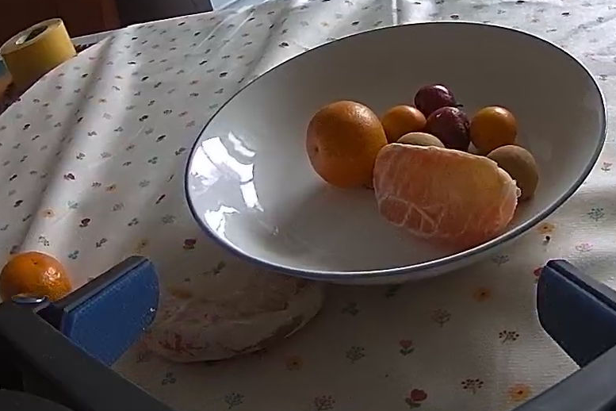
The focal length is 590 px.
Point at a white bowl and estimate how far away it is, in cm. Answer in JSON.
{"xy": [255, 193], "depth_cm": 29.9}
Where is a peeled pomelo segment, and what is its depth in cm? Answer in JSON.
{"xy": [449, 197], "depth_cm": 24.0}
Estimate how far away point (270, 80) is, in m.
0.356
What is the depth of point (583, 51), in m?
0.373
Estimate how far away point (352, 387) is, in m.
0.206
